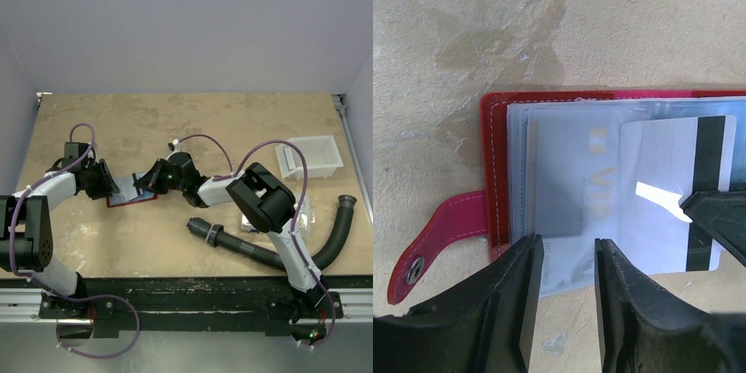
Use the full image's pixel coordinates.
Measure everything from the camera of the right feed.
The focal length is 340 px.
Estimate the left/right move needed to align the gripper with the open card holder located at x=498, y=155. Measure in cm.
left 2.8 cm
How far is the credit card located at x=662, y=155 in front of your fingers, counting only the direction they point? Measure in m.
0.037 m
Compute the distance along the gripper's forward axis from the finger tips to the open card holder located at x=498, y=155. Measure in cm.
2.1 cm
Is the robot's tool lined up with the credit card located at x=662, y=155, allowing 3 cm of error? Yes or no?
no
